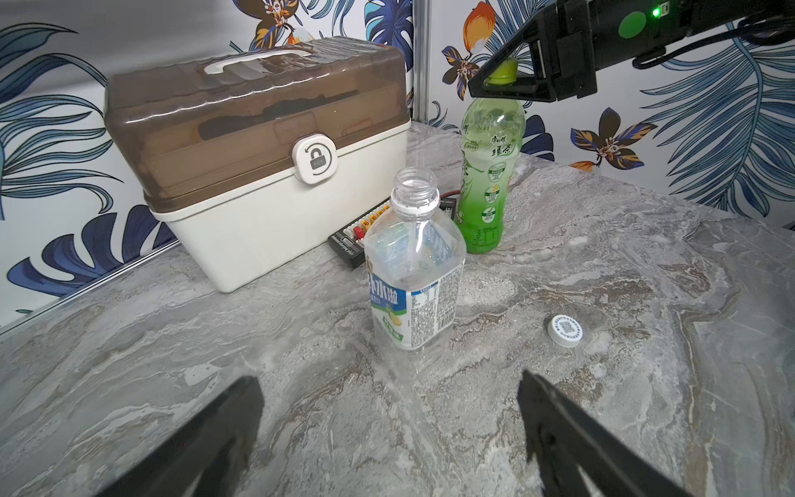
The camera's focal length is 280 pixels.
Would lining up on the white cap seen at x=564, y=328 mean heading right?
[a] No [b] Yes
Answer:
b
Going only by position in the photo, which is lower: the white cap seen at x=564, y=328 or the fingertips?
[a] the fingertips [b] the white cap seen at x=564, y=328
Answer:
a
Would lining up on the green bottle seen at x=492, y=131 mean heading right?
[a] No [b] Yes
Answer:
b
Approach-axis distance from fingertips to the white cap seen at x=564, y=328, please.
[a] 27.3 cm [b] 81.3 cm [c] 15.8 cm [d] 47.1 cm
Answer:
c
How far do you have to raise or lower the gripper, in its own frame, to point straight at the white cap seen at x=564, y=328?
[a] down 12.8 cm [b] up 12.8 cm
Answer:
a
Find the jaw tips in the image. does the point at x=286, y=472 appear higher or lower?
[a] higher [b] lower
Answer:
b
